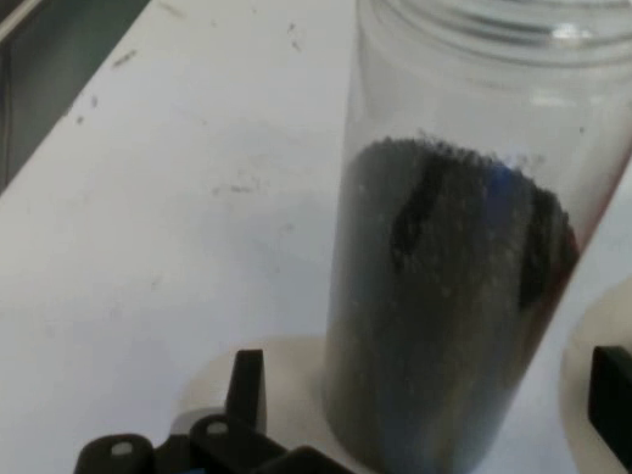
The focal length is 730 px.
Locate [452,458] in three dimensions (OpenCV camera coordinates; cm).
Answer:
(4.4, 7.2, 24.1)

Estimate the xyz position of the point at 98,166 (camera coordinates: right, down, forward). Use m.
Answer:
(-0.106, -0.035, 0.356)

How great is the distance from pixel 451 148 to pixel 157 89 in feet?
0.900

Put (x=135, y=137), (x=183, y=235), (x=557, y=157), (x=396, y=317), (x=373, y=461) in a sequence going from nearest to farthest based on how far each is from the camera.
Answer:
(x=557, y=157), (x=396, y=317), (x=373, y=461), (x=183, y=235), (x=135, y=137)

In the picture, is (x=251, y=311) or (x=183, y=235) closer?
(x=251, y=311)

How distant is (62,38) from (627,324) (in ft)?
2.033

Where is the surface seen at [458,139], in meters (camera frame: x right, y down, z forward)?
(0.030, -0.020, 0.155)

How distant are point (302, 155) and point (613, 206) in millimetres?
146

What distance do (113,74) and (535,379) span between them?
0.271m

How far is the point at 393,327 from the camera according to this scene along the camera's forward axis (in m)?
0.198

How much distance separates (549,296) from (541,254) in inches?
0.90

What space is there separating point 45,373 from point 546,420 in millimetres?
187

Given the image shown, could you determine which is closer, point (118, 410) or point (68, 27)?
point (118, 410)

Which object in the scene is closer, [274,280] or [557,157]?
[557,157]

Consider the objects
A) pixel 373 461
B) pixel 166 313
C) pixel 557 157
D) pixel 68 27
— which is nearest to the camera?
pixel 557 157

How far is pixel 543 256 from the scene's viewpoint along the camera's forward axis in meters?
0.176

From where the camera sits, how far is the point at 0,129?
26.35 inches

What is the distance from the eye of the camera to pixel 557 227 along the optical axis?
0.559ft

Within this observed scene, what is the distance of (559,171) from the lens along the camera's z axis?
6.28 inches

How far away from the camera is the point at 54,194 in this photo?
1.126ft

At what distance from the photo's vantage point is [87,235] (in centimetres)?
32.6

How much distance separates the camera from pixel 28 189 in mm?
345

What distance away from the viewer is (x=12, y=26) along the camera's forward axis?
53.4 centimetres
